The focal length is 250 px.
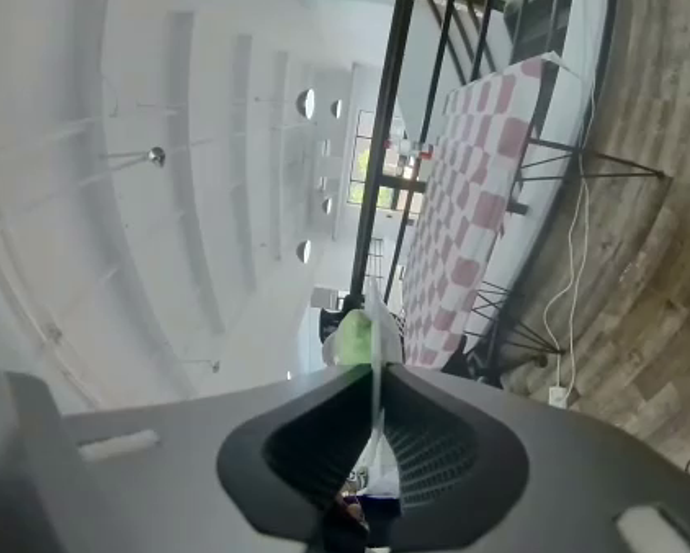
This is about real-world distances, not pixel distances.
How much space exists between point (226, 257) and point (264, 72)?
3701mm

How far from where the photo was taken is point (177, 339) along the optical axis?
3644 mm

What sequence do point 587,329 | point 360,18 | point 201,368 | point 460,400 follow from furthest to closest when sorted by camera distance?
point 201,368
point 360,18
point 587,329
point 460,400

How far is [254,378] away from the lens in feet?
15.670

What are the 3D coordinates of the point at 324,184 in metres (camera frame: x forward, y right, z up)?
(6.805, -0.626, 2.618)

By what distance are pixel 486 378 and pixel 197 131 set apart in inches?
179.91

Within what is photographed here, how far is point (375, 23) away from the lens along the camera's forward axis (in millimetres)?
2672

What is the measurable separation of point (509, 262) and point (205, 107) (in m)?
4.465

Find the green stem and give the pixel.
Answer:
(347, 339)

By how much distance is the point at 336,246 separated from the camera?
25.020ft

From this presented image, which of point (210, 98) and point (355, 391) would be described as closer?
point (355, 391)

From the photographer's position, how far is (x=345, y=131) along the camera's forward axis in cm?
569.5

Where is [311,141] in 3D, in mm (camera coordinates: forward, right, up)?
(5922, -950, 3470)

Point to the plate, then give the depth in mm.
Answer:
(375, 385), 104 mm

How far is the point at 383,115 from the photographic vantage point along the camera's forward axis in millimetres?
998

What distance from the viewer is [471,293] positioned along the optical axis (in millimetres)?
655

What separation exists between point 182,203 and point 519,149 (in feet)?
13.702

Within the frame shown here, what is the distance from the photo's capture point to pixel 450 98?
2.620ft

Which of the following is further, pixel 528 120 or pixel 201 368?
pixel 201 368
